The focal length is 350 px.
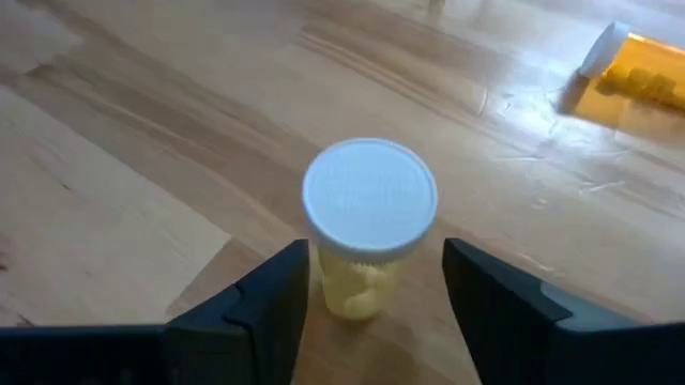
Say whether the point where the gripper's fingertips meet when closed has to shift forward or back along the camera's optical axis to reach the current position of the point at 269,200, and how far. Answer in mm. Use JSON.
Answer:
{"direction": "forward", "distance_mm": 28}

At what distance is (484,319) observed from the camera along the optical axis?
8.1 cm

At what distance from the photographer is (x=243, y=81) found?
0.173 m

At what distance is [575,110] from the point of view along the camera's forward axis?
6.78 inches

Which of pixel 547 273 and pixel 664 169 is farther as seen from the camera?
pixel 664 169

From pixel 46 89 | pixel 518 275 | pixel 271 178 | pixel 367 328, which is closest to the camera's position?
pixel 518 275

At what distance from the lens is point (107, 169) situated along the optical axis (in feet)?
0.463

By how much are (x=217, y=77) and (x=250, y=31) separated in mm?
41

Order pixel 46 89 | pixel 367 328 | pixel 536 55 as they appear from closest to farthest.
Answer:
pixel 367 328, pixel 46 89, pixel 536 55

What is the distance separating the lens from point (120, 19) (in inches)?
7.71

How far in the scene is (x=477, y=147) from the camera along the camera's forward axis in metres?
0.157

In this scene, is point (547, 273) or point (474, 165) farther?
point (474, 165)

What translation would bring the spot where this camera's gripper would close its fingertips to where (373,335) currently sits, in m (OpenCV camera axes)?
(-0.003, 0.028, 0.003)

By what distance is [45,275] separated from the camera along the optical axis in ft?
0.385

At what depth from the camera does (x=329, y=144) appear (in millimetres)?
153

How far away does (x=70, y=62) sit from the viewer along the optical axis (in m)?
0.175

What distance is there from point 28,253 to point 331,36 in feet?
0.551

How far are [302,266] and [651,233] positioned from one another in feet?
0.458

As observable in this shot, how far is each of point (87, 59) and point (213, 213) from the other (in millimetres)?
121

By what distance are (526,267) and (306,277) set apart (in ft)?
0.270

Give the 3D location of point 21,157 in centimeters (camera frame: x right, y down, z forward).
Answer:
(-13.6, -1.5, 14.3)

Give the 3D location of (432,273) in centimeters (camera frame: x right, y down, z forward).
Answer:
(3.0, 2.9, 12.4)

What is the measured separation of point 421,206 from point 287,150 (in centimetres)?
9.7

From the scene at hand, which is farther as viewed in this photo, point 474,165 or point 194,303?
point 474,165

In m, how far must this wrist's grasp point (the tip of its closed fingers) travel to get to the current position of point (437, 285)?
0.028

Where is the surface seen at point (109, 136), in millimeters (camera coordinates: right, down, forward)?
(-105, -25, 151)

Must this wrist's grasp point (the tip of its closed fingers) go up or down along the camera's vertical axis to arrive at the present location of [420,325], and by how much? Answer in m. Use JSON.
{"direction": "down", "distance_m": 0.025}
